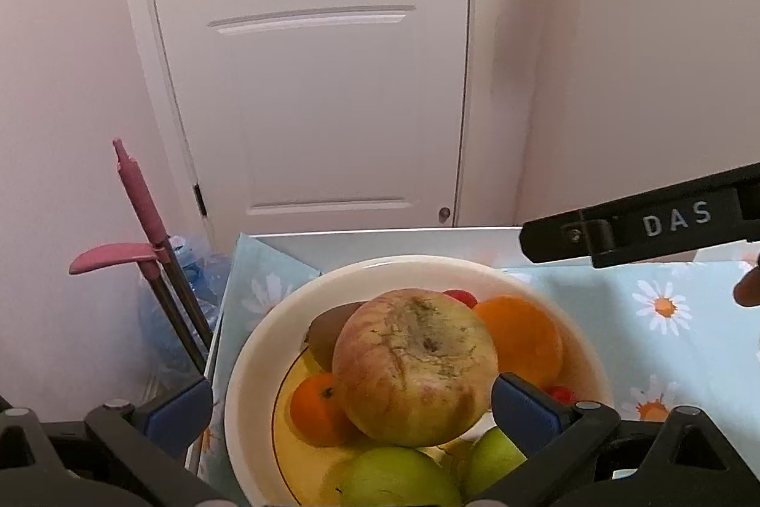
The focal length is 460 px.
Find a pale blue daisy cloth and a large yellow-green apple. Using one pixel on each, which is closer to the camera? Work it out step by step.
Pale blue daisy cloth: at (666, 328), depth ≈ 27.8 cm
Large yellow-green apple: at (414, 355), depth ≈ 17.3 cm
Comparison: 17.3 < 27.8
Answer: large yellow-green apple
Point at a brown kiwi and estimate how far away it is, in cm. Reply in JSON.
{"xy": [325, 328], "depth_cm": 25.2}
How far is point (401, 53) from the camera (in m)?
1.02
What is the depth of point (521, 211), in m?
1.31
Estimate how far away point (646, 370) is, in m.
0.26
